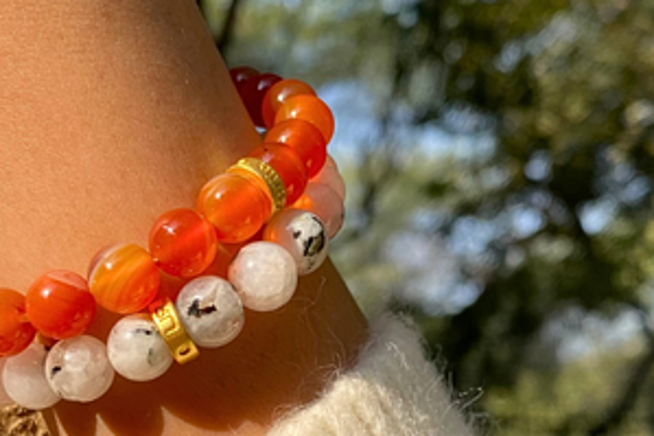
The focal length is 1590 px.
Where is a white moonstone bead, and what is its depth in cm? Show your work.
Location: (211, 312)
Opposite edges: (191, 281), (226, 345)
Size in pixels = sqrt((226 - 191)^2 + (345 - 281)^2) = 73 px
Real size ≈ 1.0 cm
Distance from the camera = focal length * real size / size in pixels = 1590 * 1.0 / 73 = 21.8 cm
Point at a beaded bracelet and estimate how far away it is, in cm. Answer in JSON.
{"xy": [132, 274], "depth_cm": 21.9}
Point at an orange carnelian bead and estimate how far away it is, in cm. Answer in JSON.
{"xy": [123, 279], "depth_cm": 21.9}
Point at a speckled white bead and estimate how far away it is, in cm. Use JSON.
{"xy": [79, 369], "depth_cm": 22.5}
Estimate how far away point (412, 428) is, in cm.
23.5
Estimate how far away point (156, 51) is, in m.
0.222
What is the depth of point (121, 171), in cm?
22.0
